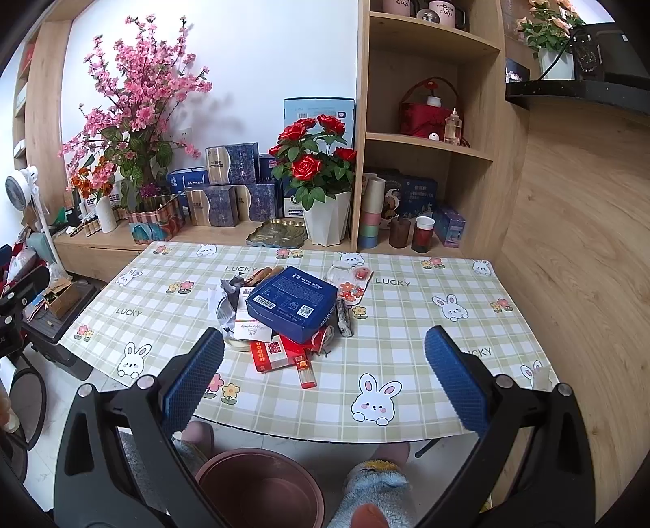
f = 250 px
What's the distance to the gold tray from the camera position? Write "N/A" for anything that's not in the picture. Around 90.9 cm
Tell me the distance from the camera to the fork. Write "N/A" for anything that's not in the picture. N/A
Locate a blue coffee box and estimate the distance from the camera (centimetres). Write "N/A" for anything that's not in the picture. (293, 301), 43.6 cm
